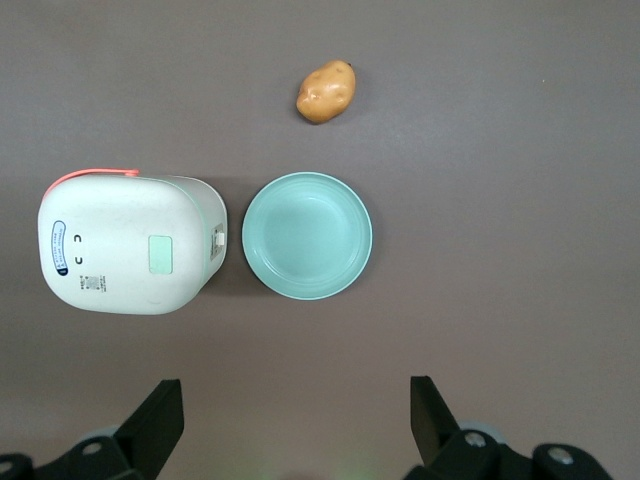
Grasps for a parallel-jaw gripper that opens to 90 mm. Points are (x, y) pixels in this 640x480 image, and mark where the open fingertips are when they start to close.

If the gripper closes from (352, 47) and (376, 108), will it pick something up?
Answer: No

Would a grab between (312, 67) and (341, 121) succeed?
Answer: Yes

